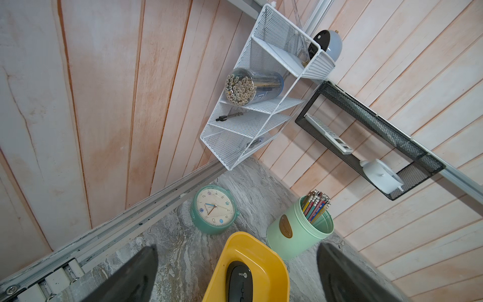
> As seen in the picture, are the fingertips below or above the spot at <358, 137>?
below
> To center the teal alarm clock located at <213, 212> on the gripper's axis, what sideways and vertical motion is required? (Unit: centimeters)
left: 6.0 centimeters; down: 23.7 centimeters
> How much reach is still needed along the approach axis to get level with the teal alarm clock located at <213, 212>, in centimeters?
26.8 centimeters
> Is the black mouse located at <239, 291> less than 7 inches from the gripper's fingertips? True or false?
false
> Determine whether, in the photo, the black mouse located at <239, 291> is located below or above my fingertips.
below
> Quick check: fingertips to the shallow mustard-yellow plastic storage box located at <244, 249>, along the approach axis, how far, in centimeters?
21.8 centimeters
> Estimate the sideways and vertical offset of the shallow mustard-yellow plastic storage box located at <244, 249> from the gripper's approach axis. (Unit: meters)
right: 0.018 meters; down: 0.304 meters
